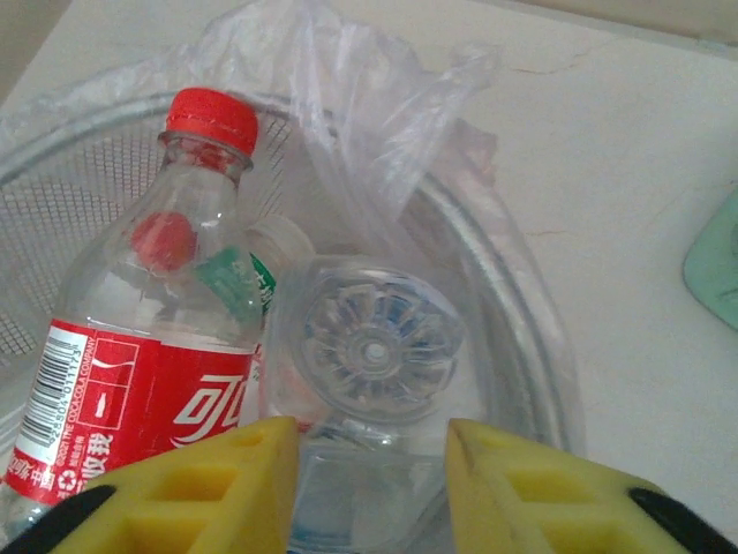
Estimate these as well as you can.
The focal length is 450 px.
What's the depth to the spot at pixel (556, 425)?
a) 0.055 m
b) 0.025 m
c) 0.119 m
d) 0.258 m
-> c
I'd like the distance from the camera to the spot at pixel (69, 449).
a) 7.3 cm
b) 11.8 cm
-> b
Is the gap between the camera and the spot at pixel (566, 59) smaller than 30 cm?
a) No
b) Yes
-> a
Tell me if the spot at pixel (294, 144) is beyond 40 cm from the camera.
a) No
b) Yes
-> a
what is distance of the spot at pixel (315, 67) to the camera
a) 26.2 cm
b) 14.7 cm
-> b
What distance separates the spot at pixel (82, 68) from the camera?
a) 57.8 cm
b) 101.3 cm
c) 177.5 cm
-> a
